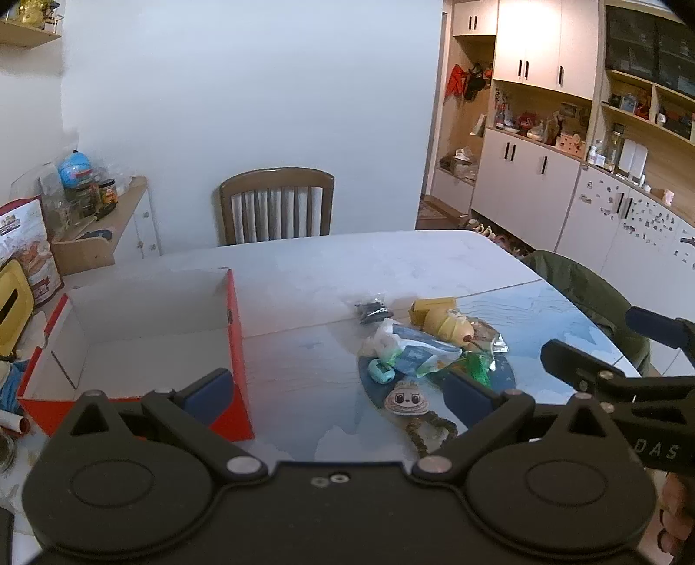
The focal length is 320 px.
the panda-face charm seen at (406,400) z-depth = 37.3 cm
camera depth of the teal trinket seen at (381,372) = 42.2 cm
distance camera to the blue-and-white packet seen at (417,352) = 41.5 cm
measured depth of the yellow plush toy seen at (450,326) = 44.3 cm
depth difference (point (294,273) farther than point (594,447)) = 58.4 cm
measured distance the panda-face charm seen at (406,400) to the yellow plush toy seen at (450,326) = 13.2 cm
the round blue mat seen at (504,378) depth (from camera) = 44.3 cm
viewer distance to point (581,178) = 166.1 cm
